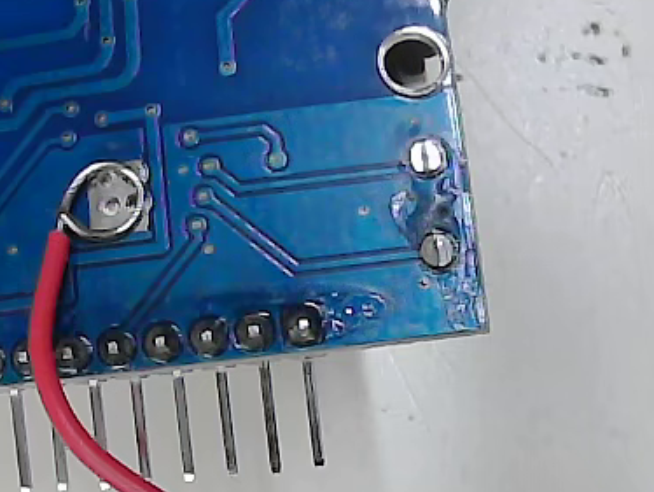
[request] Estimate the true distance between pixel column 355, row 132 and the circuit board at column 320, row 46. Use a full sentence.
[reply] Measured point to point, pixel column 355, row 132 and the circuit board at column 320, row 46 are 11 mm apart.
[request] Estimate the true distance between pixel column 221, row 224 and pixel column 250, row 116. Use a full sentence.
[reply] Measured point to point, pixel column 221, row 224 and pixel column 250, row 116 are 13 mm apart.
[request] Estimate the true distance between pixel column 214, row 435 and pixel column 352, row 279. Use a full sentence.
[reply] Measured point to point, pixel column 214, row 435 and pixel column 352, row 279 are 85 mm apart.
[request] Estimate the true distance between pixel column 308, row 267 and pixel column 25, row 177. Use a full sentence.
[reply] Measured point to point, pixel column 308, row 267 and pixel column 25, row 177 are 35 mm apart.
[request] What's the range from the camera to pixel column 25, row 177? Use a full sentence.
[reply] Looking through the camera, pixel column 25, row 177 is about 136 mm away.
